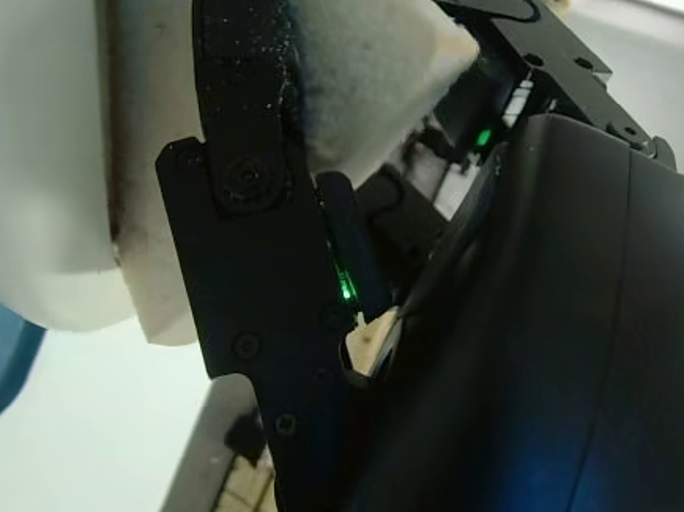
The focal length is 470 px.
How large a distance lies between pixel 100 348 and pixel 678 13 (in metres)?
5.391

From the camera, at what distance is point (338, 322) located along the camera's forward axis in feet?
0.243

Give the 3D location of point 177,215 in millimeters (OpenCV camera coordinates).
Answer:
(-26, -7, 76)

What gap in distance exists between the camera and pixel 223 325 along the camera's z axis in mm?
75

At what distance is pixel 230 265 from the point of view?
75mm

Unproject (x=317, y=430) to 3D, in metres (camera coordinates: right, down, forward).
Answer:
(-0.003, 0.026, 0.072)

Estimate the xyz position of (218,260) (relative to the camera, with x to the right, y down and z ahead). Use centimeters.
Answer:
(-1.9, 0.1, 7.5)

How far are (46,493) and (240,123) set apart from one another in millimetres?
492

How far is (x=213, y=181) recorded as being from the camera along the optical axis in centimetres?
7.6

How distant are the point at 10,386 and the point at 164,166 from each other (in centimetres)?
33.9

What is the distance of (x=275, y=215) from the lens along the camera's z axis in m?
0.076

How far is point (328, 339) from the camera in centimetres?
7.4

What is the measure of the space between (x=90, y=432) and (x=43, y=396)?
0.095 m

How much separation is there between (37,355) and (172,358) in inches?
7.40

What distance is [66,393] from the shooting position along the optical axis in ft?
1.306

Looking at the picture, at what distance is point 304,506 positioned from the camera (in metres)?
0.071

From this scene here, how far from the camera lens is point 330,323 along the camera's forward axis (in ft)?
0.243
